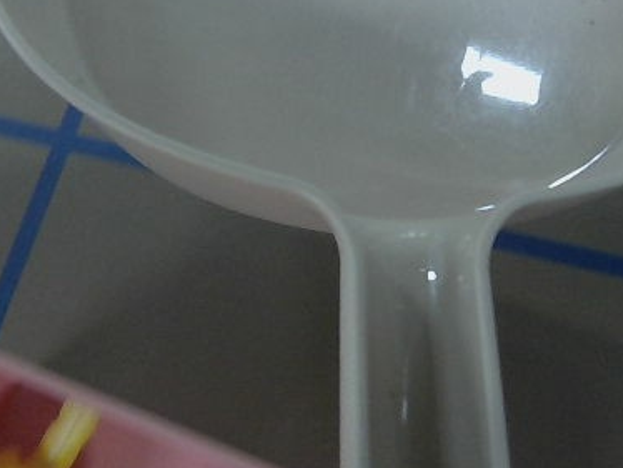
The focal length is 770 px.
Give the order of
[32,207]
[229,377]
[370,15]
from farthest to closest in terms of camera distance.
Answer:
[32,207] > [229,377] > [370,15]

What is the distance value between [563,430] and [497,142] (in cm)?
16.5

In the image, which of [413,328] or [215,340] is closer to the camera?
[413,328]

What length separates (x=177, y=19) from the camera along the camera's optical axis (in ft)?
0.80

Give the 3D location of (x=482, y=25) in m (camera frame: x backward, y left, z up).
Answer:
(-0.248, -0.056, 0.068)

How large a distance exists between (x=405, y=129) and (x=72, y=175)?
22.4 cm

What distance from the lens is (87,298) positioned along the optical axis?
0.39 metres

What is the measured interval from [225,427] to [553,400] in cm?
14.8

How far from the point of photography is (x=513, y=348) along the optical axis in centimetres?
35.2

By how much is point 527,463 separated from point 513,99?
17.6 centimetres

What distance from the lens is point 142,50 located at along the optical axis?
0.24 m

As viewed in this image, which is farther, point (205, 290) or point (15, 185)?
point (15, 185)

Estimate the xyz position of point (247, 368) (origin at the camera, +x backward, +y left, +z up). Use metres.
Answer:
(-0.366, 0.029, -0.062)

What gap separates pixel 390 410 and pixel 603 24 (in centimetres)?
15.7

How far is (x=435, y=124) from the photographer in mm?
240

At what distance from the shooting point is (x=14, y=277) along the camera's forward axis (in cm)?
39.4

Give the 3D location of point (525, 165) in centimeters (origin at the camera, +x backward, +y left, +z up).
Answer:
(-23.1, -6.5, 2.1)

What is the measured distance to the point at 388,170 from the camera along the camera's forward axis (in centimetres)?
23.2

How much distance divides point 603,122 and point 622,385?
15.7cm

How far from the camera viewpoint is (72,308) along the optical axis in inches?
15.17

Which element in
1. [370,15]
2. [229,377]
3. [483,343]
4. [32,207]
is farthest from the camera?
[32,207]

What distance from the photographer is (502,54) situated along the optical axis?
245 mm
